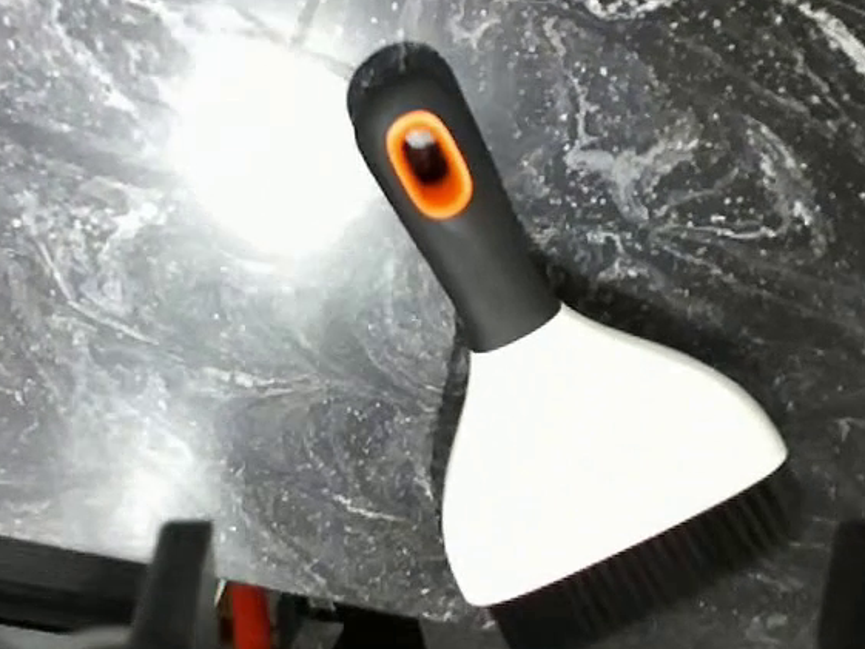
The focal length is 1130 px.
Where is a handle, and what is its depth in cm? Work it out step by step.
Location: (421, 144)
Endpoints: (378, 51), (513, 340)
Apparent size = sqrt((513 - 378)**2 + (340 - 51)**2) = 319 px
True size ~ 11.5 cm
Distance = focal length * true size / apparent size = 1130 * 11.5 / 319 = 40.7 cm
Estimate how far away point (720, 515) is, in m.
0.461
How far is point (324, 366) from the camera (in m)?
0.436
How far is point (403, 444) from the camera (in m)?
0.461
